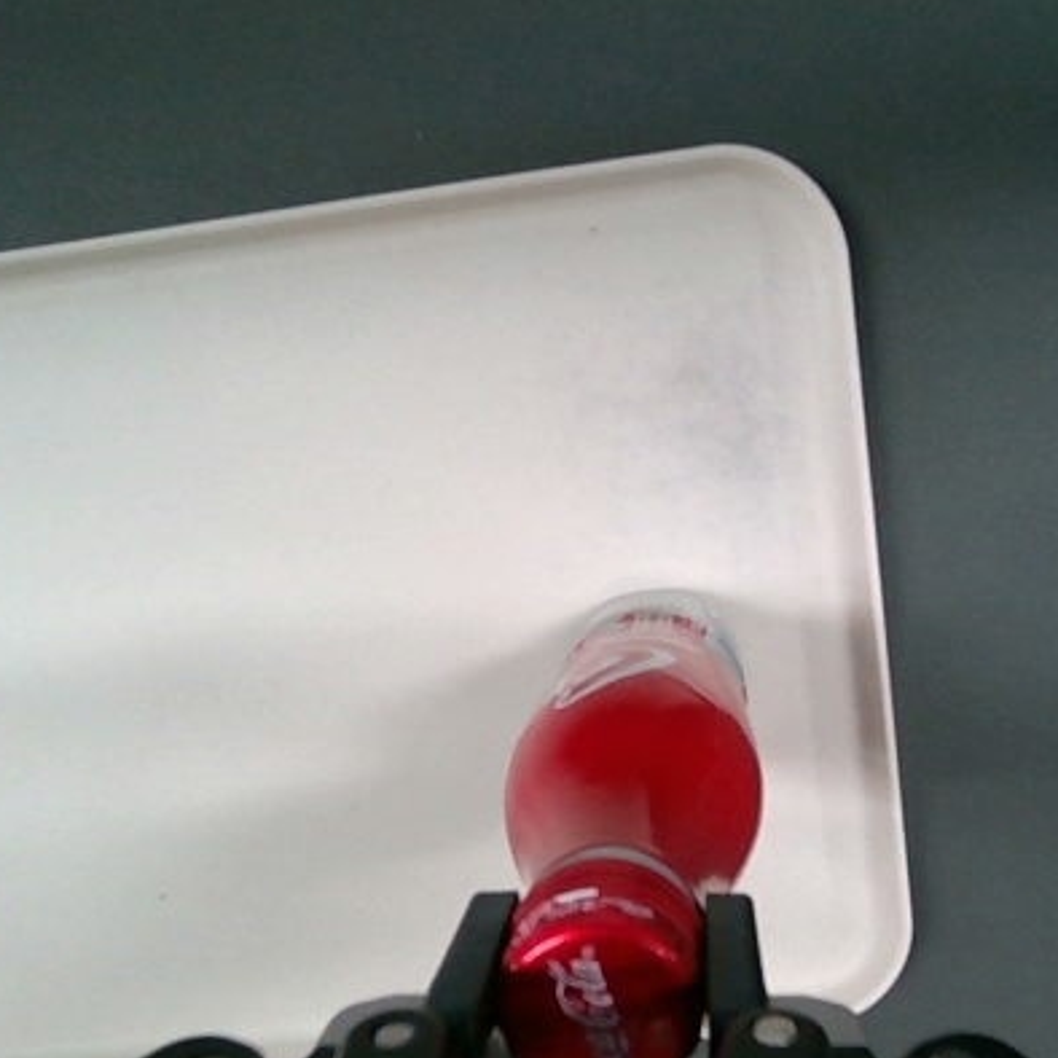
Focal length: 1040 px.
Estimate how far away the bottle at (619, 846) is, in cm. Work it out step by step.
True size ≈ 4.4 cm
Edges: (510, 844), (749, 850)
Apparent size = √((749 − 510)² + (850 − 844)²) = 239 px
Depth = focal length × true size ÷ apparent size = 1040 × 4.4 ÷ 239 = 19.1 cm
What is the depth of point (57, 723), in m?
0.33
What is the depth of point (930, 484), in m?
0.31
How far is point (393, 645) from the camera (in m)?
0.32
